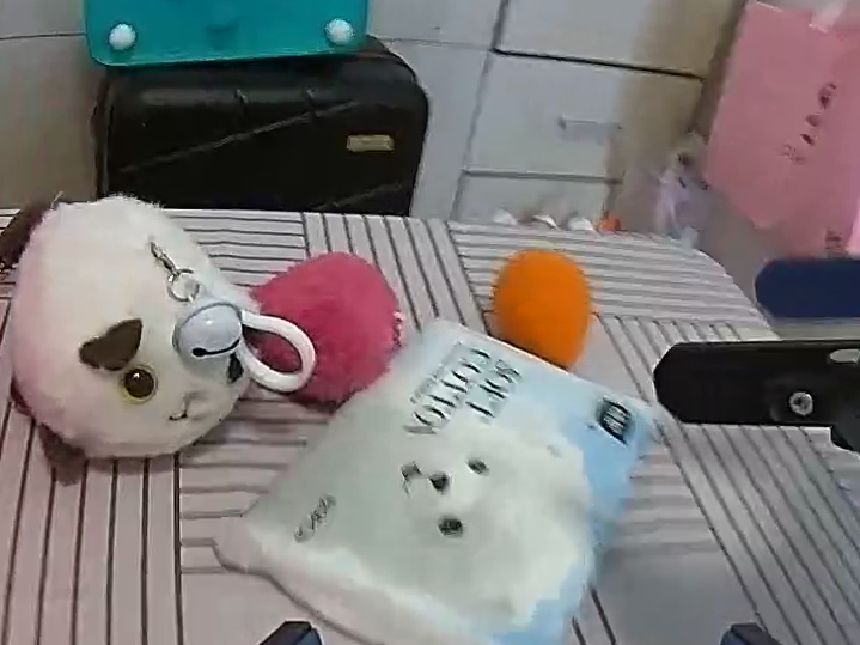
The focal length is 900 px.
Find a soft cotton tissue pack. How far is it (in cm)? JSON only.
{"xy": [458, 509], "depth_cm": 25.0}
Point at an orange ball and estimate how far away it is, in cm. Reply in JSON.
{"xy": [542, 302], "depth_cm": 33.3}
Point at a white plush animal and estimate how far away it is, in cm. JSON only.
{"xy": [124, 376], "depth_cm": 22.4}
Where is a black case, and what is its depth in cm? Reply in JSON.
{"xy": [257, 131], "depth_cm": 80.6}
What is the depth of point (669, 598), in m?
0.27
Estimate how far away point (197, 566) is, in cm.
23.6
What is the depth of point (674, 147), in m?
1.22
